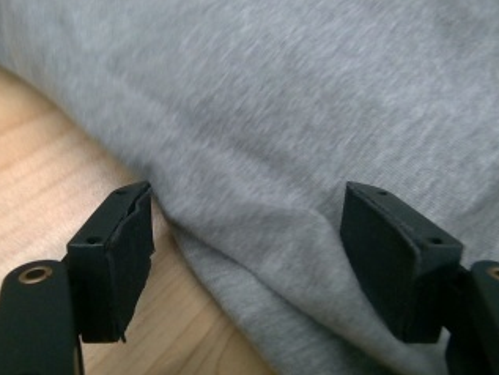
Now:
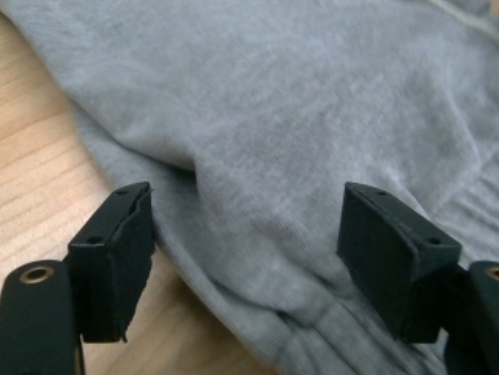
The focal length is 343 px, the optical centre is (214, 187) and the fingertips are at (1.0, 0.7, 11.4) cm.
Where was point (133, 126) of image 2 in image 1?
[123, 136]
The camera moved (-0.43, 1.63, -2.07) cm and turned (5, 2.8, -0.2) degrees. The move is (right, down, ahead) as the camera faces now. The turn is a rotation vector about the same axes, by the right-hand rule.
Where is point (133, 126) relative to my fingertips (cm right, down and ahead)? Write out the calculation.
In image 1: (123, 136)
Lens distortion: small
Without the rotation = (123, 136) rotated by (-5, -2.8, 0.2) degrees = (106, 165)
Shift in y = 165 - 126 = 39 px
Pixels from centre = 165 - 187 = -22 px
Depth = (focal length · move down - pixels from centre · move ahead) / shift = (343 · 1.63 - (-22) · (-2.07)) / 39 = (559.09 - 45.54) / 39 = 513.55 / 39 = 13.2 cm
Right of the camera = (x - centre x) · depth / focal length = (133 - 214) · 13.2 / 343 = -3.1 cm
Down from the camera = (y - centre y) · depth / focal length = (126 - 187) · 13.2 / 343 = -2.3 cm
From the fingertips = (right, down, depth) - fingertips = (-3.1, -2.3, 13.2) - (1.0, 0.7, 11.4) = (-4.1, -3.0, 1.8) cm
Between the fingers? no
